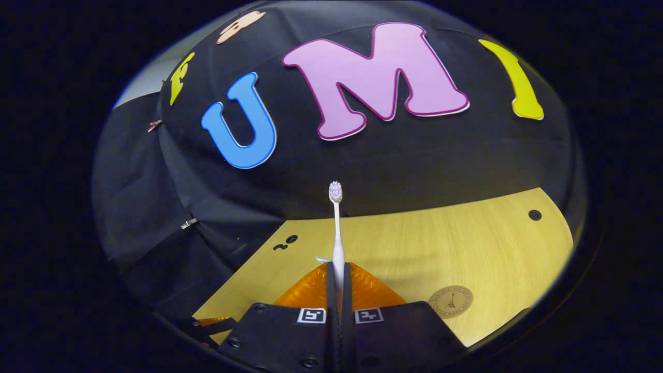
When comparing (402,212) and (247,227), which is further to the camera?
(247,227)

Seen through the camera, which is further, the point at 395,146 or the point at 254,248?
the point at 254,248

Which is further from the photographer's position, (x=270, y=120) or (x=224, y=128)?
(x=224, y=128)

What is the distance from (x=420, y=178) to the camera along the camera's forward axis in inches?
16.29

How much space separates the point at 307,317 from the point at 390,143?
40.0 cm

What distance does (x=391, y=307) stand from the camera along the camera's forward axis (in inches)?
2.40

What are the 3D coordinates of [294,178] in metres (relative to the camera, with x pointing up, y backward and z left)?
(0.031, -0.531, 0.118)

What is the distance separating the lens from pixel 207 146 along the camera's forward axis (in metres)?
0.508

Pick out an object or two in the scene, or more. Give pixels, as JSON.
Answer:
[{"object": "toothbrush", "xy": [337, 228]}]

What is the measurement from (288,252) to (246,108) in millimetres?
531

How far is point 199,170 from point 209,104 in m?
0.391

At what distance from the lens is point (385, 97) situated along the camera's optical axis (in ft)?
0.991

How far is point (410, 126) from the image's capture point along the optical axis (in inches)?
13.06

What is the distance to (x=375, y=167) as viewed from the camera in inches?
17.07

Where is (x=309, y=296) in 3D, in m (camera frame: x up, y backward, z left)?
(-0.078, -0.083, 0.014)

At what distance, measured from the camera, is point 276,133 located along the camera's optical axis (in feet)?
1.407

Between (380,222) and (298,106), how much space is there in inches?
17.87

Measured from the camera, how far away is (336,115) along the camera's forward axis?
0.358 metres
